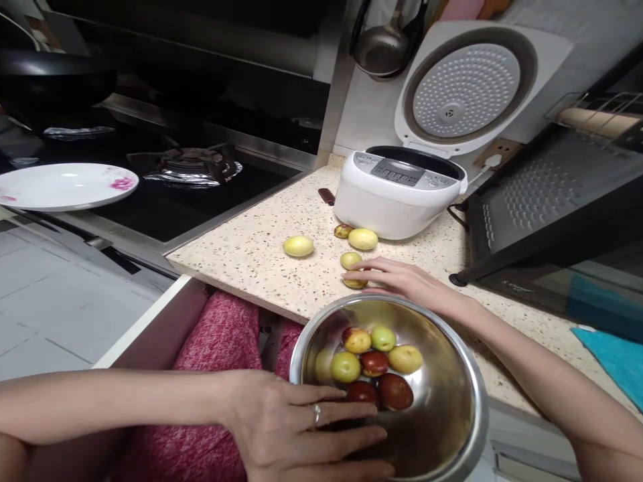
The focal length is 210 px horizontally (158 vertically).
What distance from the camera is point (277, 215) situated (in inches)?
18.19

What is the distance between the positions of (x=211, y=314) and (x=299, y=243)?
279mm

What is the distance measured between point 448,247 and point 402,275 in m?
0.272

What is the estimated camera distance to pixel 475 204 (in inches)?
21.23

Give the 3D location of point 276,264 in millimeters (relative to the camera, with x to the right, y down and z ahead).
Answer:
(-75, 53, 361)

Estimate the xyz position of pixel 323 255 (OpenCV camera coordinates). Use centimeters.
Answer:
(0.4, 3.5, 38.9)

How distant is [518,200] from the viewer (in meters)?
0.377

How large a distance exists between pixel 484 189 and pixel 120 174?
0.857 m

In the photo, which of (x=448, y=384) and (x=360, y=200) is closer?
(x=448, y=384)

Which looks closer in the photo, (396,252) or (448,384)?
(448,384)

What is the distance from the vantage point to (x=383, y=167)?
33.0 cm

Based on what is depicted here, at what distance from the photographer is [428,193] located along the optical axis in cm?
31.2

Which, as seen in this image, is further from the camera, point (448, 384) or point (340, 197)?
point (340, 197)

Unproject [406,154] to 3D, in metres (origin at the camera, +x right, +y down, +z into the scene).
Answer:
(0.192, -0.259, 0.461)

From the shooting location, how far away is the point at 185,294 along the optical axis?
0.386 meters

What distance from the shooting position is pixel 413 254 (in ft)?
1.410

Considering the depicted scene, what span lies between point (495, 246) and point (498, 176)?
11.91 inches

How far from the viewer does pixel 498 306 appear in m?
0.363

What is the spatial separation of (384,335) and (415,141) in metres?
0.551

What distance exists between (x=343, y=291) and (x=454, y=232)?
382 millimetres

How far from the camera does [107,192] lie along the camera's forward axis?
0.441 m
